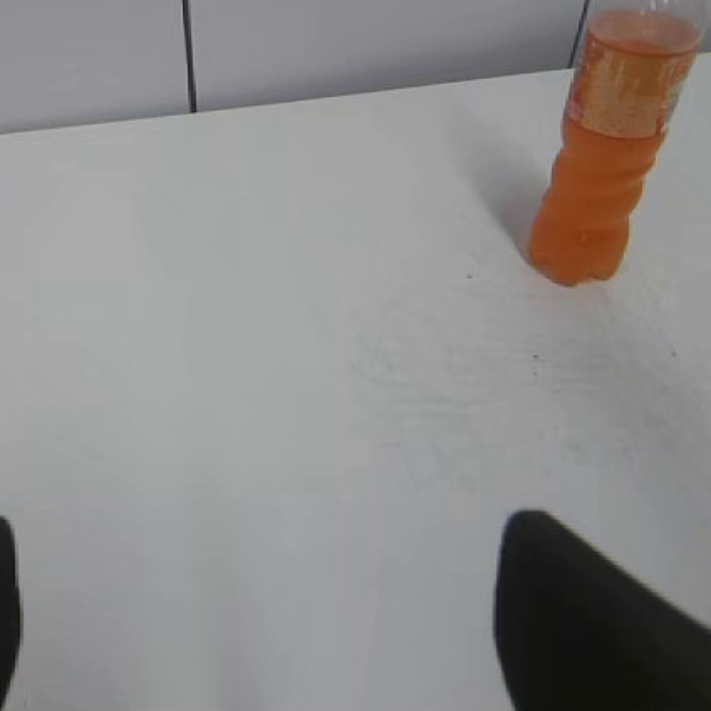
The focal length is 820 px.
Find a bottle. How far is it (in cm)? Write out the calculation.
Pixel: (607, 140)
Opposite edges: (568, 101), (666, 134)
Span in the image = √((666 - 568)² + (134 - 101)²) = 103 px
Actual span ≈ 5.7 cm
Depth = focal length × actual span / span in the image = 820 × 5.7 / 103 = 45.4 cm
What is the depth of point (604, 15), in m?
0.459
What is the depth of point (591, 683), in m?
0.093
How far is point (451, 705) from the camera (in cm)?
35.1
